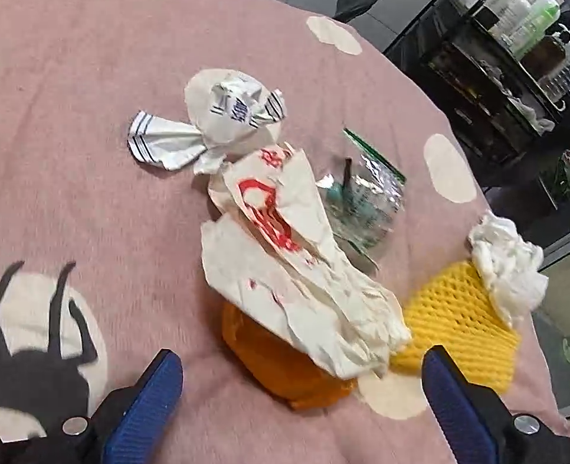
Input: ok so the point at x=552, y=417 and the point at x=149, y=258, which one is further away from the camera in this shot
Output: the point at x=552, y=417
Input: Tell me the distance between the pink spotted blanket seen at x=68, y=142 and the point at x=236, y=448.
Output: about 6.3 inches
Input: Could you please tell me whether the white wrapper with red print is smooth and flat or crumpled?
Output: The white wrapper with red print is crumpled.
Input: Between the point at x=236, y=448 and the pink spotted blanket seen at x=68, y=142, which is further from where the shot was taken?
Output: the pink spotted blanket seen at x=68, y=142
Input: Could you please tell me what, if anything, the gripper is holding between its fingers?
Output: The gripper does not appear to be holding anything, as its fingers are spread wide apart.
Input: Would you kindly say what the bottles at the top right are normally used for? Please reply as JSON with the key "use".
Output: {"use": "holding liquids"}
